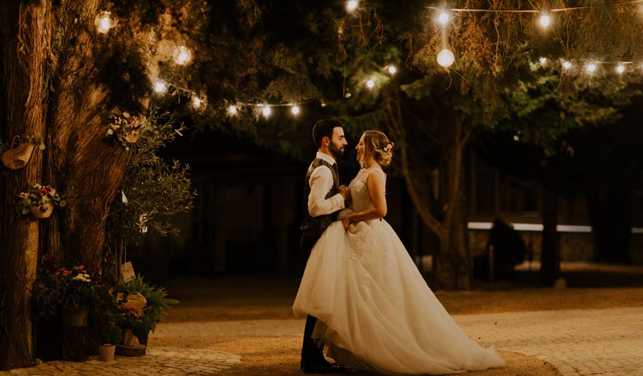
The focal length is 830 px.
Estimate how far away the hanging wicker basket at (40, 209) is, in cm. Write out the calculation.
Edges: (30, 209), (53, 209)
True span ≈ 22.4 cm
Apparent span = 53 − 30 = 23 px
Depth = focal length × true span / apparent span = 830 × 22.4 / 23 = 808.3 cm
